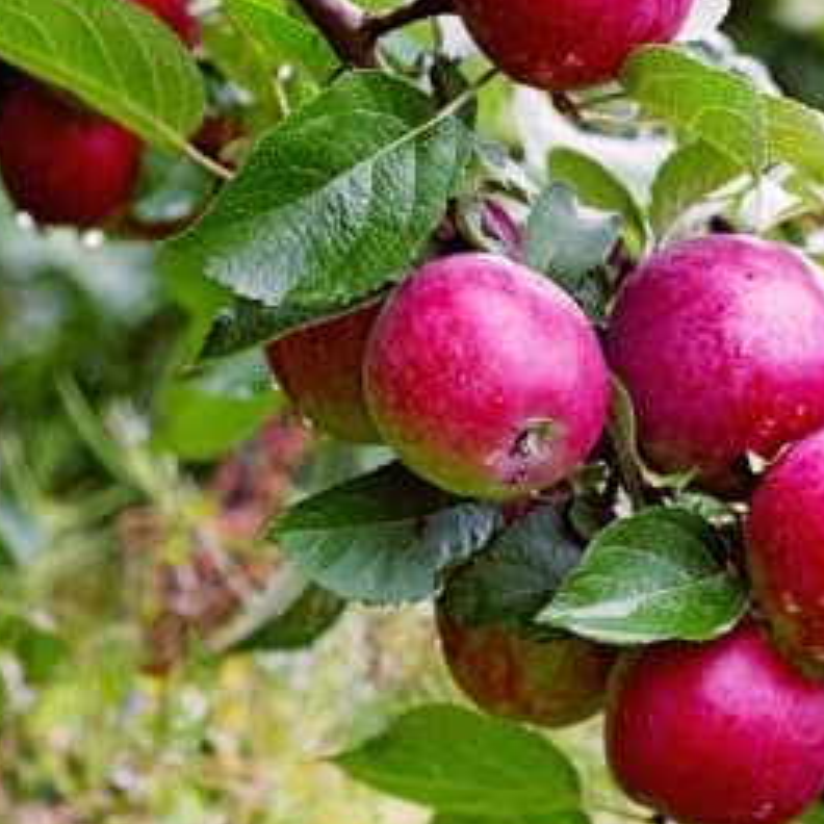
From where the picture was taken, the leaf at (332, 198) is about 105 centimeters away.
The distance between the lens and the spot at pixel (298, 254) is 105 centimeters.
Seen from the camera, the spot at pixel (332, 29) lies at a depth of 112 centimeters.
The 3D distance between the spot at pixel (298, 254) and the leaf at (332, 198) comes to 2 centimeters.
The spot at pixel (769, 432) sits 108 centimeters from the camera.
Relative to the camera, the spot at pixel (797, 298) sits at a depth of 109 centimeters.
